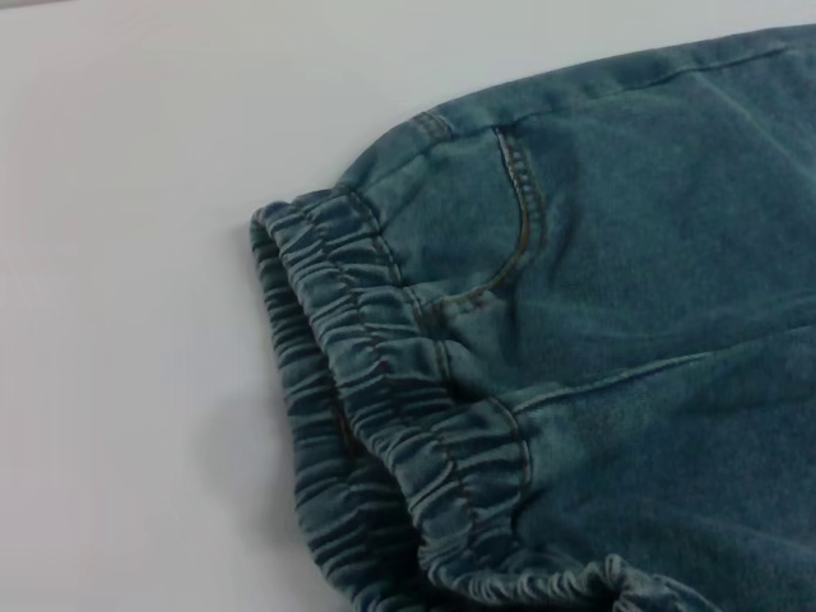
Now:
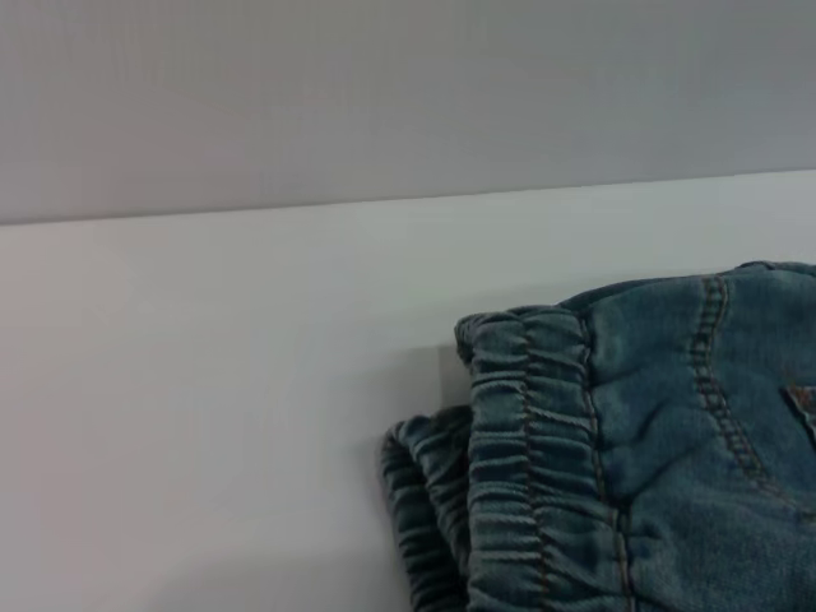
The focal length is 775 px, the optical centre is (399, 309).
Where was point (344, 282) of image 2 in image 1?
[302, 49]
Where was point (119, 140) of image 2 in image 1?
out of view
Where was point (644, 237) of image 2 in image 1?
out of view
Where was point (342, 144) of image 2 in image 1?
out of view
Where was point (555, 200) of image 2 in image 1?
out of view
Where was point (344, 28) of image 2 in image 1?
out of view
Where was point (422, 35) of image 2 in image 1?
out of view
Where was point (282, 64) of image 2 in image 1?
out of view
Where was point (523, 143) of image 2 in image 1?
out of view
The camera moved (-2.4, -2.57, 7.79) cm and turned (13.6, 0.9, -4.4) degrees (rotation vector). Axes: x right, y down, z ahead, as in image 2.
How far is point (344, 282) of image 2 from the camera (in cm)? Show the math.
Match in image 1: (302, 49)
Lens distortion: small
Corrected for the turn = (302, 49) rotated by (-13.6, -0.9, 4.4) degrees = (307, 235)
Disparity in y = 235 − 282 = -47 px
Pixels from centre = 235 − 309 = -74 px
Depth = (focal length × move down − pixels from centre × move ahead) ÷ disparity = (775 × (-2.57) − (-74) × 7.79) ÷ (-47) = (-1991.75 − (-576.46)) ÷ (-47) = -1415.29 ÷ (-47) = 30.1 cm
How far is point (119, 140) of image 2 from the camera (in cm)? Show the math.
Match in image 1: out of view, so can't triangulate
Depth ≈ 30.5 cm
